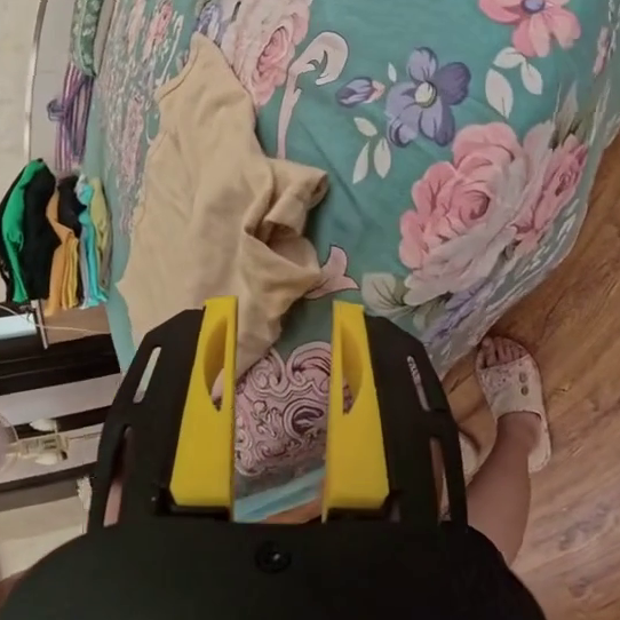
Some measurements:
<question>What's the camera depth reading for the spot at column 193, row 451? Answer in a sentence.</question>
<answer>Its depth is about 6.5 cm.</answer>
<question>In this image, which is closer: the spot at column 38, row 363 or the spot at column 128, row 82? Tell me briefly.</question>
<answer>the spot at column 128, row 82</answer>
<question>Please report the distance between the lens and the spot at column 275, row 54. Answer in a sentence.</question>
<answer>It's 17.3 cm away.</answer>
<question>Let me check the distance from the spot at column 110, row 169 to the spot at column 148, row 214. Answer in a sentence.</question>
<answer>My estimate is 47.1 cm.</answer>
<question>Need to know how much deeper the spot at column 148, row 214 is than the spot at column 215, row 55. Tell me briefly.</question>
<answer>by 18.6 cm</answer>
